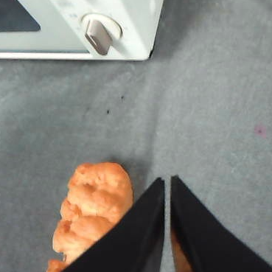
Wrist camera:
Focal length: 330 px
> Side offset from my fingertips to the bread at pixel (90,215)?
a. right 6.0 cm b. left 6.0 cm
b. left 6.0 cm
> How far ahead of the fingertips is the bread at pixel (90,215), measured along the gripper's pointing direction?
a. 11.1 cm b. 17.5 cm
a. 11.1 cm
